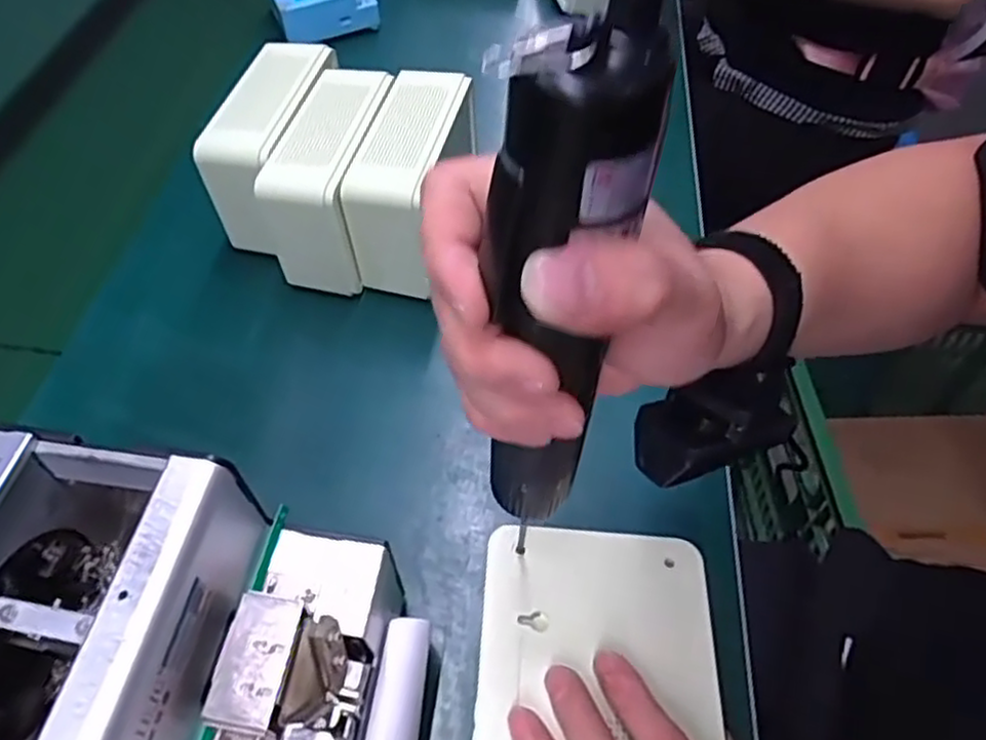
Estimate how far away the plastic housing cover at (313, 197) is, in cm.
52.2
